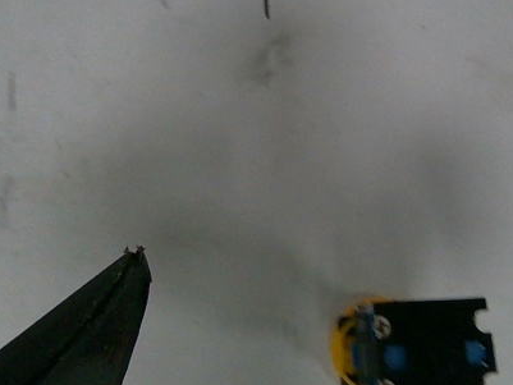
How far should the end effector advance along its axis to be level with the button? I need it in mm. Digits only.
11
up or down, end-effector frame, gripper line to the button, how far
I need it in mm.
down: 45
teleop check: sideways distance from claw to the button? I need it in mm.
right: 16
